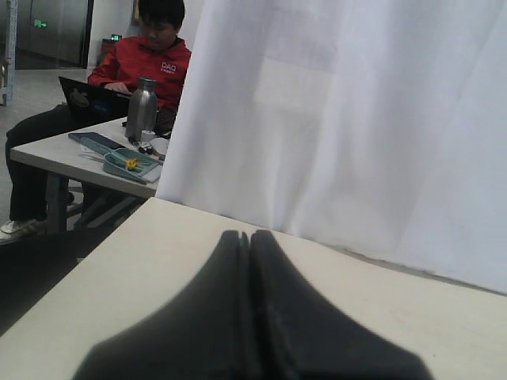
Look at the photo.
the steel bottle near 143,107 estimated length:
0.177m
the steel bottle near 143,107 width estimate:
0.070m
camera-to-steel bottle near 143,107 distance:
0.991m
